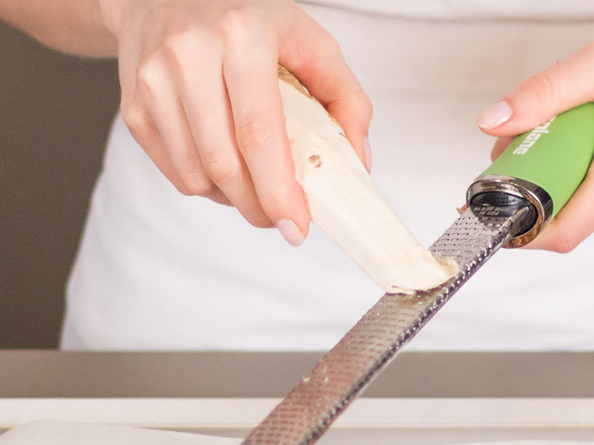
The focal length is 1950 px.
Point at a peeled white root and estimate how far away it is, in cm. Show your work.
Position in the image: (352, 198)
Edge pixels: (280, 70), (414, 291)
Apparent size = √((414 - 280)² + (291 - 70)²) = 258 px
Physical size ≈ 11.6 cm
Depth = focal length × physical size / apparent size = 1950 × 11.6 / 258 = 87.7 cm
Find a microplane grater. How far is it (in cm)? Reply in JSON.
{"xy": [401, 318], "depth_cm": 84.8}
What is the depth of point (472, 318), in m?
1.190
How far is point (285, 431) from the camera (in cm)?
79.0
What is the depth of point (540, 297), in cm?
119.1
